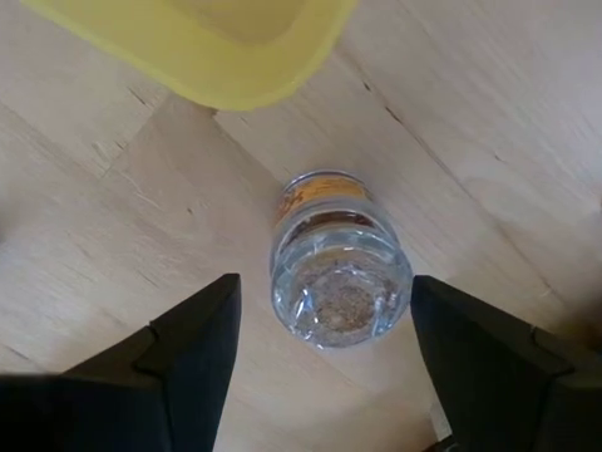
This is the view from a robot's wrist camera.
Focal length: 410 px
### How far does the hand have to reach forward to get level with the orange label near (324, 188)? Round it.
Something like 0.03m.

